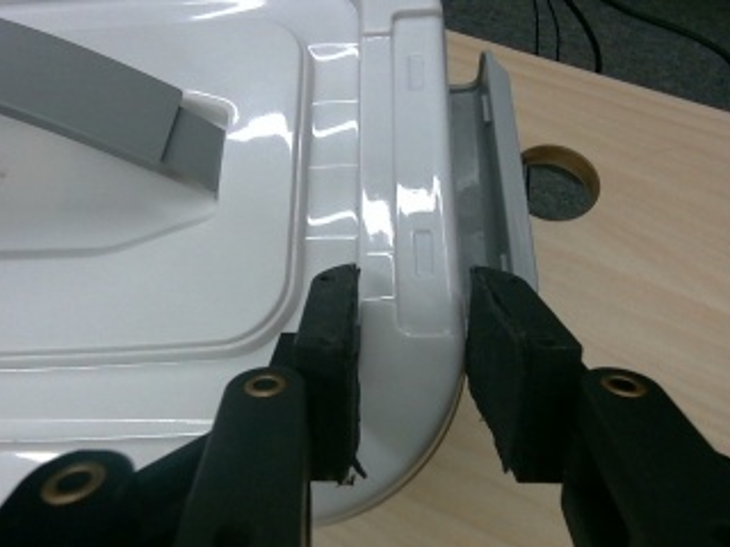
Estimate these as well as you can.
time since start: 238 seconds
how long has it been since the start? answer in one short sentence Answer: it's been 238 seconds since the start.
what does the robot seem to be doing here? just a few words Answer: gripping a container lid's edge
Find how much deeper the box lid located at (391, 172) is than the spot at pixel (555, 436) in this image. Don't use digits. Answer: two inches
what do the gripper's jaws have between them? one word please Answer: lid
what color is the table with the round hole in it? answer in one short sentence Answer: the table is a light wood brown.
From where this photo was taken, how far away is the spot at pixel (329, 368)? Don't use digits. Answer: three inches
